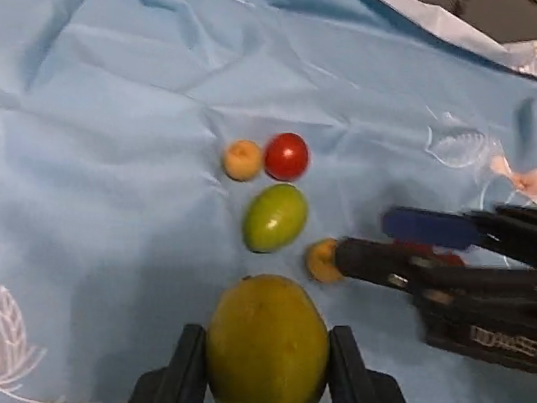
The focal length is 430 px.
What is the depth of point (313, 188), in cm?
30.0
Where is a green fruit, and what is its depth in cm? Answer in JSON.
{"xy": [277, 214], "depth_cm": 23.9}
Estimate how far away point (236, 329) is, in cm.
10.1
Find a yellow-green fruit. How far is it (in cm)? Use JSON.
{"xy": [265, 336], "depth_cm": 9.9}
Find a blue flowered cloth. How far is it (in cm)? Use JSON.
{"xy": [0, 220], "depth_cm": 19.6}
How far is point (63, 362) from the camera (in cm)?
17.2
